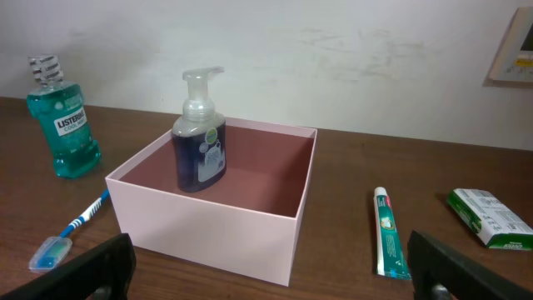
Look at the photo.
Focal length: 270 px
approach-axis distance from the gripper tips to the green packet at (500, 228): 18 centimetres
nearest fingertip candidate the toothpaste tube at (393, 267) vs the teal Listerine mouthwash bottle at (56, 100): the toothpaste tube
the green packet at (500, 228) offset from gripper (L/R): 28 centimetres right
